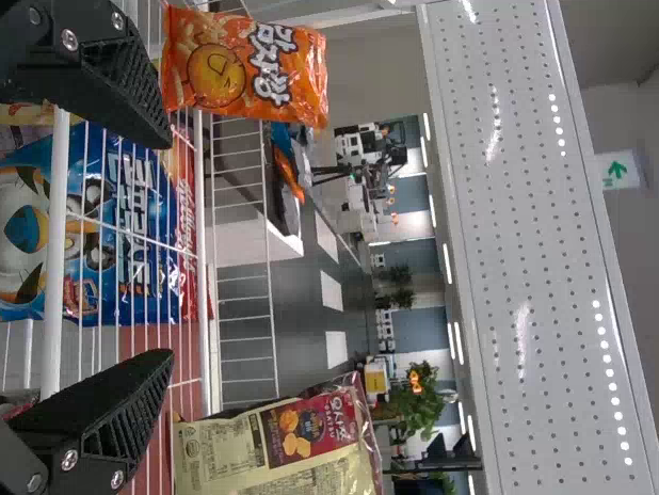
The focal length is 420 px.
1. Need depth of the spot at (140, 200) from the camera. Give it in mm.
538 millimetres
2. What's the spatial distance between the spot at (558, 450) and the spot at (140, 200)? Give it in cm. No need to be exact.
58 centimetres
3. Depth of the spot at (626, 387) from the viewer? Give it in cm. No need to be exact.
46 centimetres
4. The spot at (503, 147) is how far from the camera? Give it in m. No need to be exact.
0.54 metres
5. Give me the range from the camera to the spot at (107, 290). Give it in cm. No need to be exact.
52 centimetres
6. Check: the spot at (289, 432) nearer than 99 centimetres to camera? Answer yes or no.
Yes
